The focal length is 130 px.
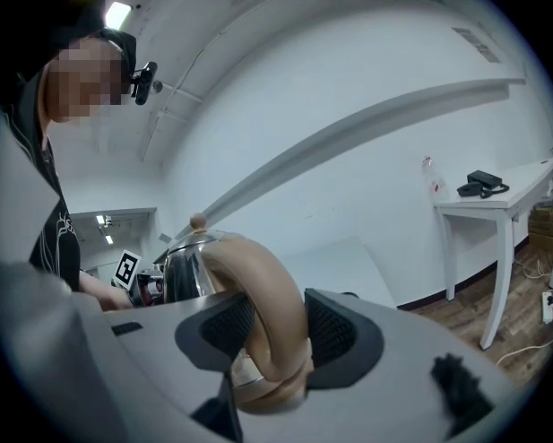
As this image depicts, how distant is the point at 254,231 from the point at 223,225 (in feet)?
1.516

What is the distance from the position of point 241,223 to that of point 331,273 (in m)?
1.085

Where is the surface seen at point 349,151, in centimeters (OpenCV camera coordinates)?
(52.0, -50.0, 82.3)

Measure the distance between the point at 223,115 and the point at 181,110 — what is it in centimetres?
100.8

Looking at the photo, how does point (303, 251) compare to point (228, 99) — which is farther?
point (228, 99)

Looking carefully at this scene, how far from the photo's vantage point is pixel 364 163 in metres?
0.788

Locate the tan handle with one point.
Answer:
[261,288]

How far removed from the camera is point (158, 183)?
6.725 feet

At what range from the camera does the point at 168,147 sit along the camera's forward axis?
1953 millimetres

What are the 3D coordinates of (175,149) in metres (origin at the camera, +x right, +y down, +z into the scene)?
(-1.725, -1.219, 1.831)

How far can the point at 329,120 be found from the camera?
728 mm

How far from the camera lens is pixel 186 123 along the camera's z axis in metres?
1.630

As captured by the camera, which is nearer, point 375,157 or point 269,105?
point 375,157

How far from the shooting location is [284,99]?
86.1cm

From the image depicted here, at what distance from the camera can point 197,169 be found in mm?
1477

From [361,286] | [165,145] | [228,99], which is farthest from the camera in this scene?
[165,145]

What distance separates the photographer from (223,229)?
151.5cm

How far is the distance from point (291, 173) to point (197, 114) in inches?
68.45
